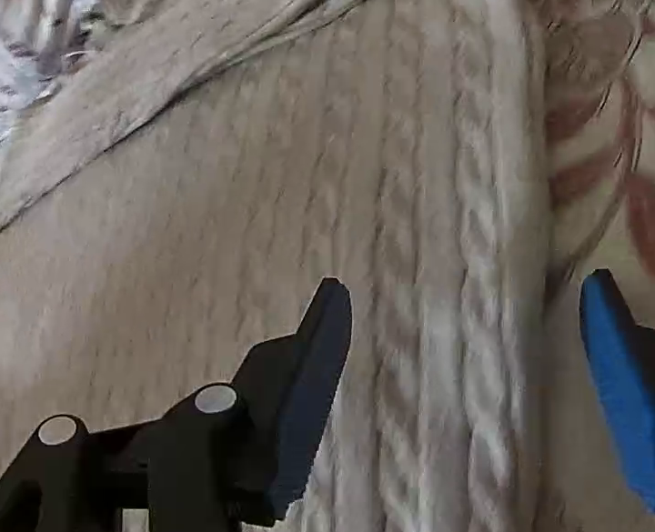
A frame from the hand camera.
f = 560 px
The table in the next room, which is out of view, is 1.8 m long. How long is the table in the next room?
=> 1.8 m
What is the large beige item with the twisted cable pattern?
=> It is a knitted garment, which looks like a sweater.
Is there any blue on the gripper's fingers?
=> Yes, there is.
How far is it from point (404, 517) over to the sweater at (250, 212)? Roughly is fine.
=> approximately 0.11 meters
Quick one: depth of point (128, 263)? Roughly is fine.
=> approximately 0.23 meters
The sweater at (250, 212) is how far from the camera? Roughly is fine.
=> approximately 0.19 meters
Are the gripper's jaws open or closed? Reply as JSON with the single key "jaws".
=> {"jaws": "open"}
